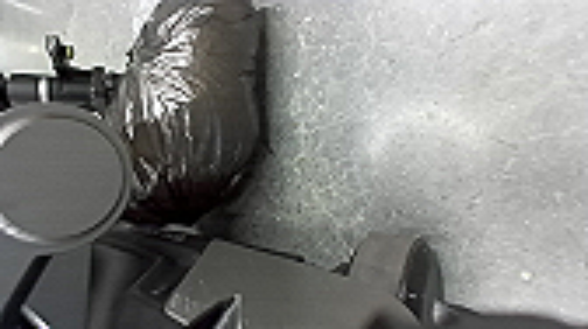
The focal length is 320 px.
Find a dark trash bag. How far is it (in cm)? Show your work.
Position in the image: (183, 113)
Opposite edges: (110, 109), (257, 113)
Span in the image = √((257 − 110)² + (113 − 109)²) = 147 px
Real span ≈ 19.3 cm
Distance from the camera = focal length × real span / span in the image = 320 × 19.3 / 147 = 42.0 cm
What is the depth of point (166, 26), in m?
0.420
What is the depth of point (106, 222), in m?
0.275
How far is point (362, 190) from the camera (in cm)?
42.6
